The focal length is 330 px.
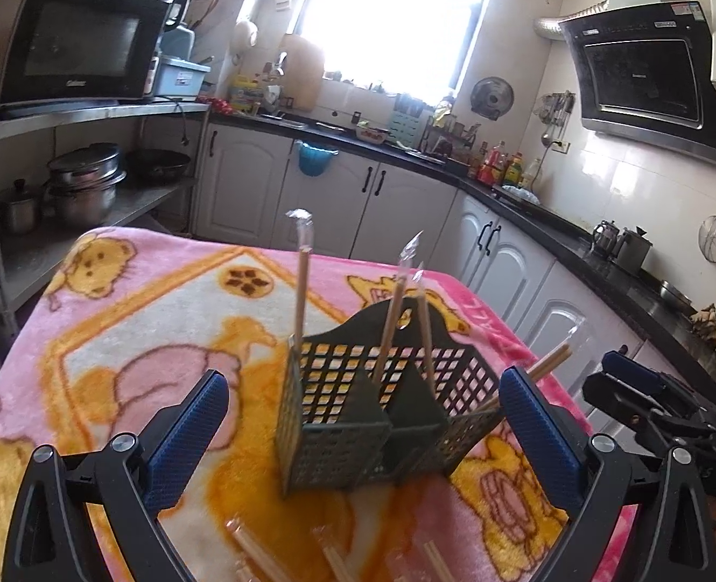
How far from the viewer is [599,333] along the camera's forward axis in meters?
0.618

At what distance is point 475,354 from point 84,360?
40.3cm

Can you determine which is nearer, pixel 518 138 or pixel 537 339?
pixel 537 339

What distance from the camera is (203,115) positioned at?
121.4 centimetres

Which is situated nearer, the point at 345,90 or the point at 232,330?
the point at 232,330

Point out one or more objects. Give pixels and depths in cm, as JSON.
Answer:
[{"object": "pink blanket", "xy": [91, 329], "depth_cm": 29.7}, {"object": "dark green utensil basket", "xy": [349, 442], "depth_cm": 21.0}]

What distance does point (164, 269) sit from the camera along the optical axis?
45.2cm

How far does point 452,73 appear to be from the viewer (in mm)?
1773

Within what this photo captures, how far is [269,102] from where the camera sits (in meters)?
1.515

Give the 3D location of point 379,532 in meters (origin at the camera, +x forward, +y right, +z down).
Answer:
(0.225, 0.018, 0.203)

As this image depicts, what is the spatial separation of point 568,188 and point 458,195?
633 mm

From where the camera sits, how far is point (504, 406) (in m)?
0.103

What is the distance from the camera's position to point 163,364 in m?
0.307

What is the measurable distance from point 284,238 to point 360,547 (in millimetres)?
1514

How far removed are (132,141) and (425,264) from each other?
1613mm

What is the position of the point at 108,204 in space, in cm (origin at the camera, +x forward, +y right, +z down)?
(72.5, -71.0, -24.1)

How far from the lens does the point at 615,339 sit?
1.858ft

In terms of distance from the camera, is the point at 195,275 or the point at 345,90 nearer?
the point at 195,275
